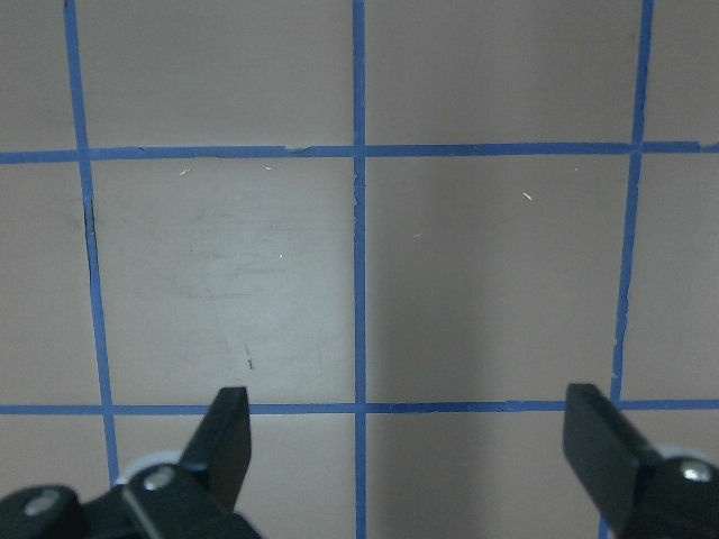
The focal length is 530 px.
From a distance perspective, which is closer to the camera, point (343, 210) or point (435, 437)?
point (343, 210)

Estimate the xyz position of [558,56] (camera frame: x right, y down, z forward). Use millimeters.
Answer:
(160, -178, 441)

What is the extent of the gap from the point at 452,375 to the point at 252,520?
24.6 cm

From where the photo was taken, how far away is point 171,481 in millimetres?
97

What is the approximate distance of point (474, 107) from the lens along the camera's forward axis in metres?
0.449

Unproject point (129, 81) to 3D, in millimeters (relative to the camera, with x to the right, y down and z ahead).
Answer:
(-203, -159, 445)

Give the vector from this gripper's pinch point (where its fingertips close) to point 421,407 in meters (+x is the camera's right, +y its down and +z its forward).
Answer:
(0.039, 0.093, 0.338)

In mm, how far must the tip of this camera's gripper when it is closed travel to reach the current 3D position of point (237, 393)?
51

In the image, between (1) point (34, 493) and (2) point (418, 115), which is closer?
(1) point (34, 493)

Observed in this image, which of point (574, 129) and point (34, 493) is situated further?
point (574, 129)

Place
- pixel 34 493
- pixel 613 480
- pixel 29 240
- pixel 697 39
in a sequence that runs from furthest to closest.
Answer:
pixel 29 240, pixel 697 39, pixel 613 480, pixel 34 493

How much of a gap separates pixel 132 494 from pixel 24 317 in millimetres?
476

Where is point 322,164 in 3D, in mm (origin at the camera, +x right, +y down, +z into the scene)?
(-40, -90, 457)

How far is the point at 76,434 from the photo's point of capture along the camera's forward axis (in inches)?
19.80

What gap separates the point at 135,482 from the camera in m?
0.096

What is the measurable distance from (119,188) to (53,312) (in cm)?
13.4

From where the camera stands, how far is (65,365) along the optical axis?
1.610 feet

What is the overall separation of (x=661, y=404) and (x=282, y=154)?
16.58 inches

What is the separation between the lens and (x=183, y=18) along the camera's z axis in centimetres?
43.6

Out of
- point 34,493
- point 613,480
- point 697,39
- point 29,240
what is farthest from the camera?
point 29,240

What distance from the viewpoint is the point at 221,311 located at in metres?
0.481

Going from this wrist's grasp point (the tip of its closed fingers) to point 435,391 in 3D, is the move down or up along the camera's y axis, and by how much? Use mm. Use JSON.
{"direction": "down", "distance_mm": 78}

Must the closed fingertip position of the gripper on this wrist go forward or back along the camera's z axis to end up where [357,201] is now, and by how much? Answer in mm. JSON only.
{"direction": "forward", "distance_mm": 304}

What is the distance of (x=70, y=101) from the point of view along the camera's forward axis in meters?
0.448

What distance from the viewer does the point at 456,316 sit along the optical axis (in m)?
0.481

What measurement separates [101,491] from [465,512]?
0.358 metres

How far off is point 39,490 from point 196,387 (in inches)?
16.56
